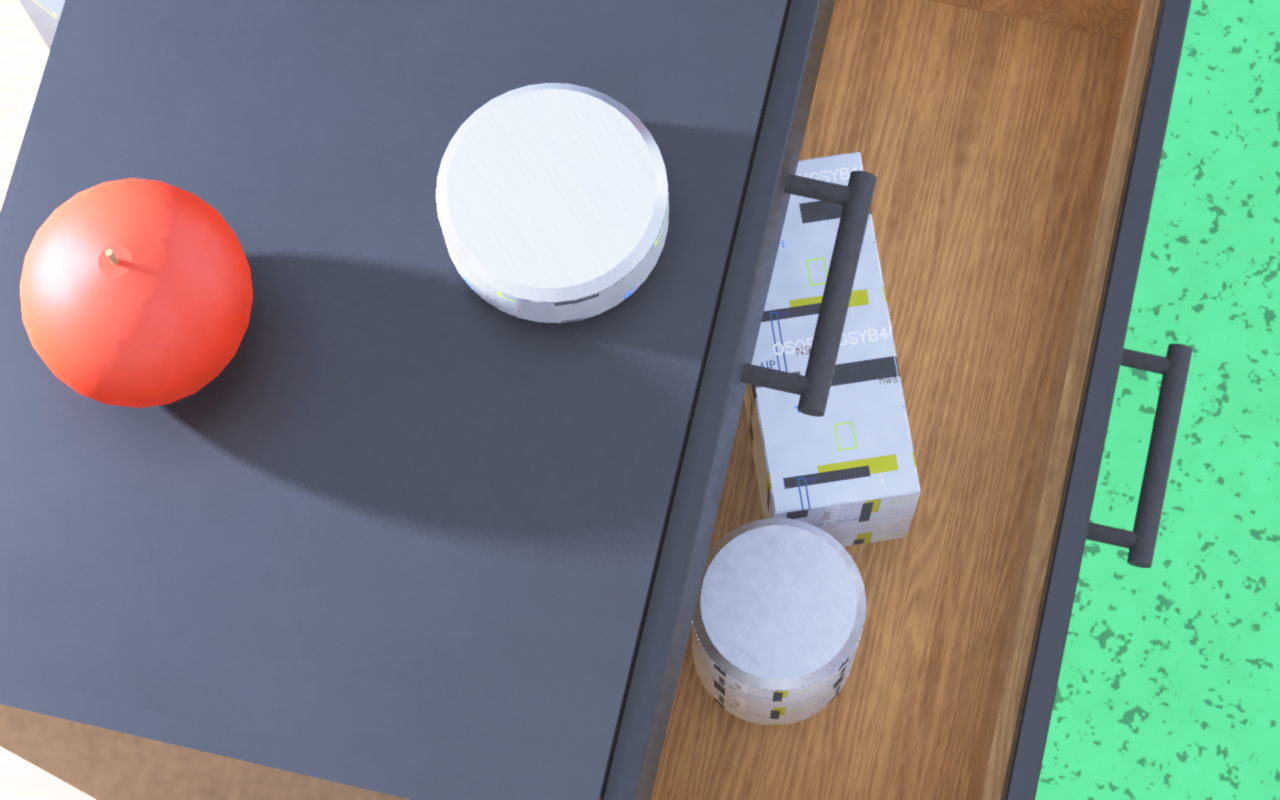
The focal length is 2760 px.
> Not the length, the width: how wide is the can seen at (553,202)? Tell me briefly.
The can seen at (553,202): about 8.4 centimetres.
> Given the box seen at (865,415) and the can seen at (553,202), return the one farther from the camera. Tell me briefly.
The box.
